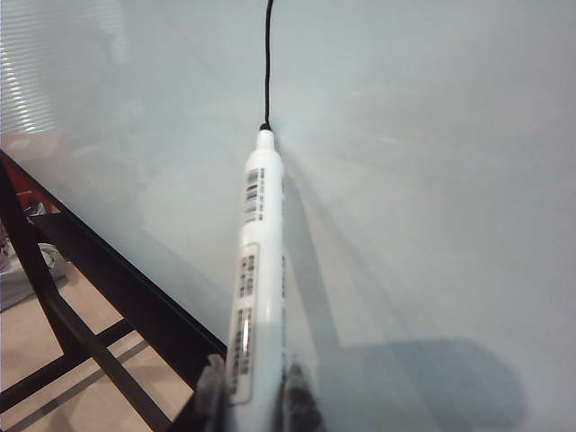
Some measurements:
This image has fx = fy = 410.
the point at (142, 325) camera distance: 0.34 metres.
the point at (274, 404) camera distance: 0.09 metres.
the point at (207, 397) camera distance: 0.08 metres.
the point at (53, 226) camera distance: 0.47 metres.
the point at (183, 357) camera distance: 0.32 metres.
